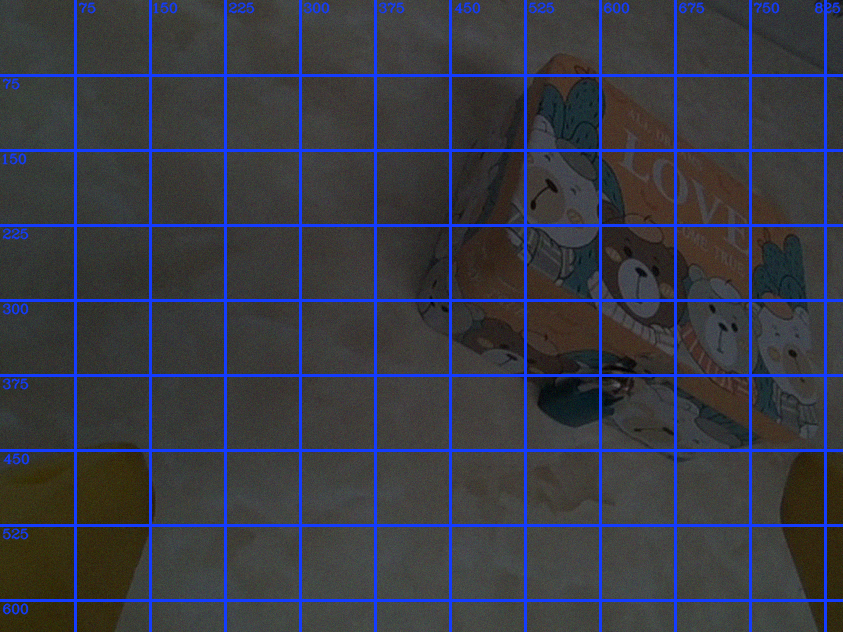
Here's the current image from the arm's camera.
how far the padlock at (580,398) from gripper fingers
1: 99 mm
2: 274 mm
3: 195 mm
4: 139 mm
3: 195 mm

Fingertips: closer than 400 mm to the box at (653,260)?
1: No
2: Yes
2: Yes

